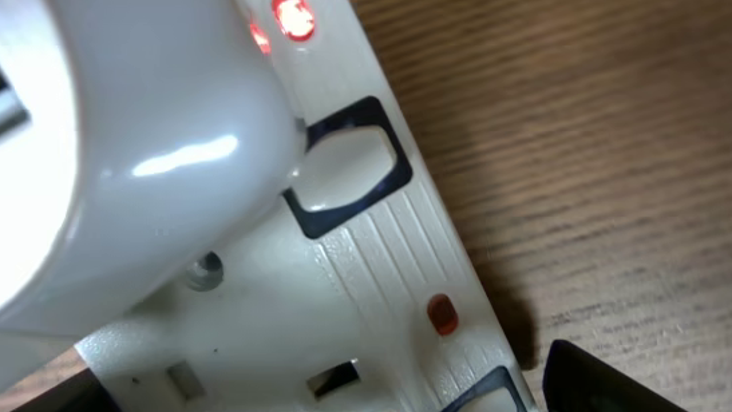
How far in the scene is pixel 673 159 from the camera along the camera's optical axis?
94 millimetres

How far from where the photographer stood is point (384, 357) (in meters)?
0.07

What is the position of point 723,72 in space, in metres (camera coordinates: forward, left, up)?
(0.090, -0.073, 0.027)

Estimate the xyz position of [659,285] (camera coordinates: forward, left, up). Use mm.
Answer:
(100, -67, -18)

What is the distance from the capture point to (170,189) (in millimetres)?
46

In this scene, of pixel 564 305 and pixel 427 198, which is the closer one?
pixel 427 198

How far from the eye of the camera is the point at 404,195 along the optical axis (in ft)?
0.23

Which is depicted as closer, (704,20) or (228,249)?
(228,249)

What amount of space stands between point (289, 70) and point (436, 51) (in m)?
0.04

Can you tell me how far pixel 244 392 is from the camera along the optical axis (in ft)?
0.24

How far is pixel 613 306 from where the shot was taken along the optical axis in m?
0.10

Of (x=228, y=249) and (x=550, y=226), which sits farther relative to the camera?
(x=550, y=226)

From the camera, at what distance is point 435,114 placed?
0.09m

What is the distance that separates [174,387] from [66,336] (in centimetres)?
2.5

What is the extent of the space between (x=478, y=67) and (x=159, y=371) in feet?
0.26

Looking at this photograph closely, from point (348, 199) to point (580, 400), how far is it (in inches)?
2.25

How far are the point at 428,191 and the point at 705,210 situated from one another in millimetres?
70

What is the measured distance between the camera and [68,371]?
3.82 inches

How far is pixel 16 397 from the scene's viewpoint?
0.10m

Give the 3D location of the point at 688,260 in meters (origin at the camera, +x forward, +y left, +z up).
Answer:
(0.099, -0.072, -0.012)
